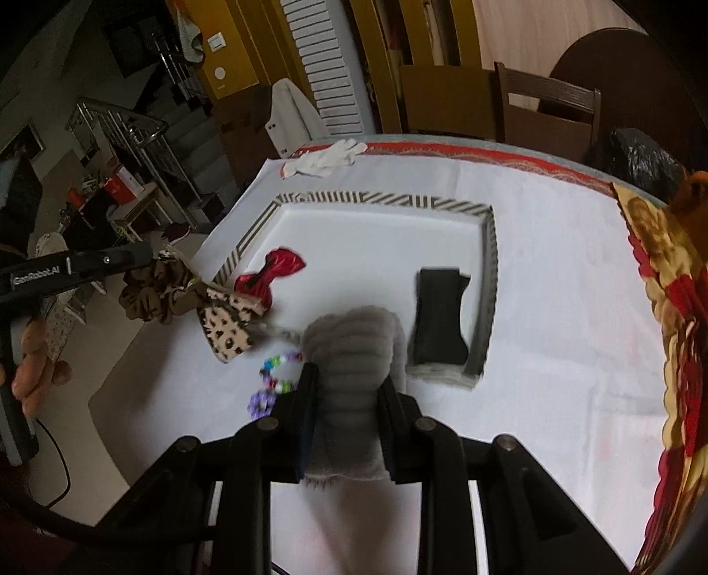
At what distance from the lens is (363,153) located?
0.515 metres

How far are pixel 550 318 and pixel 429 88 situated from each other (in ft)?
2.956

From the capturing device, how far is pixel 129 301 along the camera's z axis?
0.169 meters

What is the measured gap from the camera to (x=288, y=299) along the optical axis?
327mm

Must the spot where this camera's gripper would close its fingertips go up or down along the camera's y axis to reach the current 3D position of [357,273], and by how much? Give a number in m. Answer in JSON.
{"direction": "up", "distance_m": 0.071}

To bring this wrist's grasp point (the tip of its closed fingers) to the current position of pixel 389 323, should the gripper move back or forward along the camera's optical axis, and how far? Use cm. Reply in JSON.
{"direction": "back", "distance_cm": 2.0}

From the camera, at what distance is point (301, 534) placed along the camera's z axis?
17.4 centimetres

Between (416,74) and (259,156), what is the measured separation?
2.431 feet

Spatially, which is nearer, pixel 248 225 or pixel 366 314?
pixel 366 314

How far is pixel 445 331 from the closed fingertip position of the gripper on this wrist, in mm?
129

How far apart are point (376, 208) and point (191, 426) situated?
1.232ft

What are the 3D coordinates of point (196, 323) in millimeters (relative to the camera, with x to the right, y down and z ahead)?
(-207, 30, 346)

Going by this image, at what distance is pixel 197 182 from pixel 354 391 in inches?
102.09

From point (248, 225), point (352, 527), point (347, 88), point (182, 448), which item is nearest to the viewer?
point (182, 448)

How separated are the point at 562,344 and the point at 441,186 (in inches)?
11.96

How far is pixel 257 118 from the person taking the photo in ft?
2.890

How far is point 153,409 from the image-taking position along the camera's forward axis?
0.281m

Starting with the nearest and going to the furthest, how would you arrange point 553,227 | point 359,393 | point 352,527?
point 359,393
point 352,527
point 553,227

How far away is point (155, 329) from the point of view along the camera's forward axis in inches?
14.36

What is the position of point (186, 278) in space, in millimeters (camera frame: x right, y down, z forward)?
(-125, -19, 194)

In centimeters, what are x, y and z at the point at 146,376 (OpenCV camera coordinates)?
(-29.1, 11.0, 31.6)

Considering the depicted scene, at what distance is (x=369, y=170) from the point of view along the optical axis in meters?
0.465

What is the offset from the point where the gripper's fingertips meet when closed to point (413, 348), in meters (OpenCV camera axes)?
(0.067, 0.008, 0.124)

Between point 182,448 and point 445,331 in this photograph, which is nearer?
point 182,448

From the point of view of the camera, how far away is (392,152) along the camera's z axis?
0.494 metres

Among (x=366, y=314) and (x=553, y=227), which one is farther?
(x=553, y=227)

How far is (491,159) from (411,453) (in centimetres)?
54.6
